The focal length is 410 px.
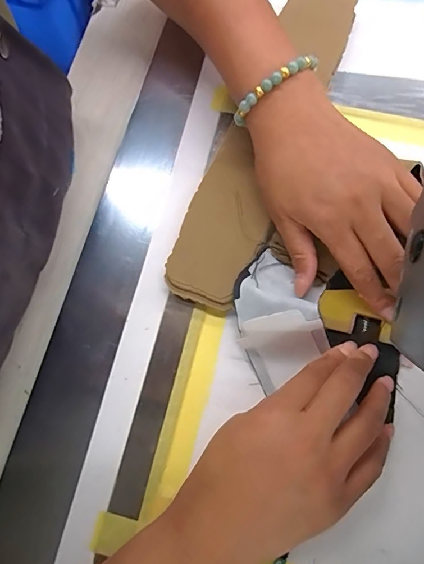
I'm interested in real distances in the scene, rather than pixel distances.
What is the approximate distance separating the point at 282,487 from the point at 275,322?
96 millimetres

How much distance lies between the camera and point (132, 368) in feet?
0.960

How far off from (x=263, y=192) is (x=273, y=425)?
15.7cm

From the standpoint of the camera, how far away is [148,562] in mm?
211

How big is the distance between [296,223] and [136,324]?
13.5 centimetres

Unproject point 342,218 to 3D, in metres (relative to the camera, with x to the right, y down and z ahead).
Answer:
(0.081, -0.039, 0.251)

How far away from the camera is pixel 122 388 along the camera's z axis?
289 millimetres

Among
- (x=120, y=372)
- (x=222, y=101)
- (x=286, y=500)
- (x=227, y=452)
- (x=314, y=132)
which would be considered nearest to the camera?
(x=286, y=500)

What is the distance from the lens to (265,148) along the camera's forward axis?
0.279 metres

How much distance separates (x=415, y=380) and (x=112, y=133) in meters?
0.308

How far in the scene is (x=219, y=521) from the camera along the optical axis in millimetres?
211

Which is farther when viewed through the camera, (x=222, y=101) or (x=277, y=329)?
(x=222, y=101)

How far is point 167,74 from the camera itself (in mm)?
366

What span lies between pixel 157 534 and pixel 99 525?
0.216 ft

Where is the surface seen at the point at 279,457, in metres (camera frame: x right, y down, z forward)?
(0.036, 0.095, 0.214)

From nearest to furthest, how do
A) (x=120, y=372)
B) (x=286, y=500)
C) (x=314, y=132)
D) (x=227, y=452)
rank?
1. (x=286, y=500)
2. (x=227, y=452)
3. (x=314, y=132)
4. (x=120, y=372)

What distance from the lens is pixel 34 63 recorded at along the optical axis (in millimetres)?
264

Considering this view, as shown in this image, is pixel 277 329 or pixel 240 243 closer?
pixel 277 329

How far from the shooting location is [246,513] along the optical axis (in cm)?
20.8

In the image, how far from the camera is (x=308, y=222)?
26.7cm

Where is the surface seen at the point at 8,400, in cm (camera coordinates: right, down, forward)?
(-14.6, 8.6, 30.3)

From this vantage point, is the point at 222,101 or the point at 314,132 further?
the point at 222,101

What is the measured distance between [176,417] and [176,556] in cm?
8.6
